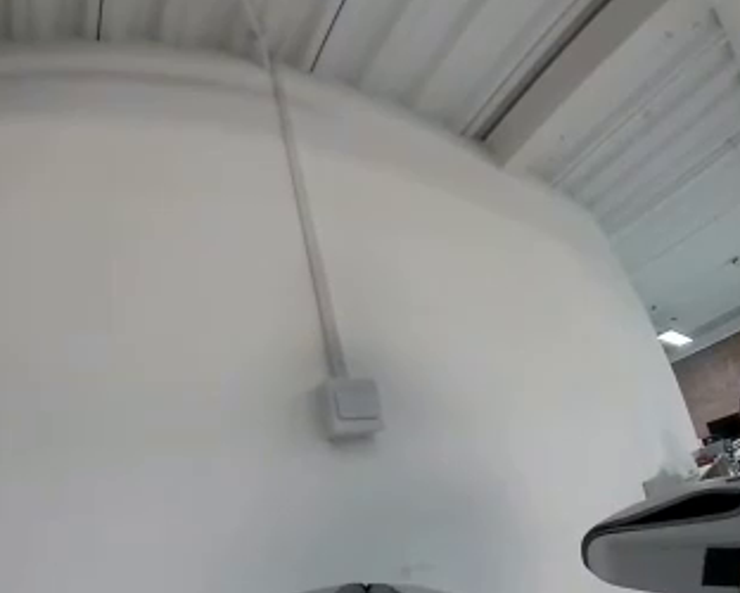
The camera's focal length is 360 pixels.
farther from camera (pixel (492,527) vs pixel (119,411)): pixel (492,527)
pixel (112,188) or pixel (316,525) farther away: pixel (112,188)
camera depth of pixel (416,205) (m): 0.936
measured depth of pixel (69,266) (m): 0.457
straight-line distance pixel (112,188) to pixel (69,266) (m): 0.180
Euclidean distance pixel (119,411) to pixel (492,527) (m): 0.599
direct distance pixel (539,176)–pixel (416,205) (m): 1.121
